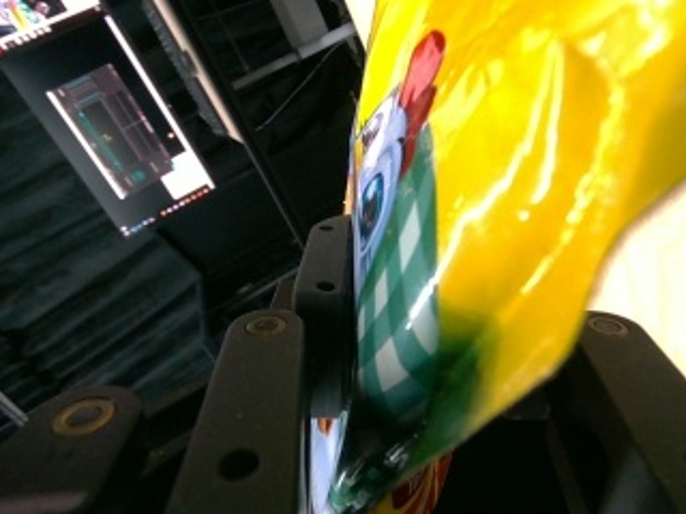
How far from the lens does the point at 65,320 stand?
1.992 m

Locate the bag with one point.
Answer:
(526, 161)

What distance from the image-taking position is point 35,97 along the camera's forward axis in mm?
1491

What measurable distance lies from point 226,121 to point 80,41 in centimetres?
54.6

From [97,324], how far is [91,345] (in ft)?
0.324

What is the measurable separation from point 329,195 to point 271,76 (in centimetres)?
53.7

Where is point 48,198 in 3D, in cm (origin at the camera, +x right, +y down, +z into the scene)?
(-112.7, -22.7, 187.2)

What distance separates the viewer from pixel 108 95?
1535 millimetres

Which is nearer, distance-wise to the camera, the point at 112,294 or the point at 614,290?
the point at 614,290

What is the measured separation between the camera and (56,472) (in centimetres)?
5.3

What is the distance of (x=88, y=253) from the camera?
195.0 centimetres

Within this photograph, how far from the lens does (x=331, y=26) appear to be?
165.9 cm

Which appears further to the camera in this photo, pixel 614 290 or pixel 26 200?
pixel 26 200

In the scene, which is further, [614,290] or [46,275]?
[46,275]

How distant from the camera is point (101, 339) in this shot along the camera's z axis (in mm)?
2039

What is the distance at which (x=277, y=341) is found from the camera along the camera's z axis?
0.073m

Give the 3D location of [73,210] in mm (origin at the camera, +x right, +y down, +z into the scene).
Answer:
(-1048, -181, 1902)

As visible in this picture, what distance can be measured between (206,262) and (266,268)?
0.759 feet
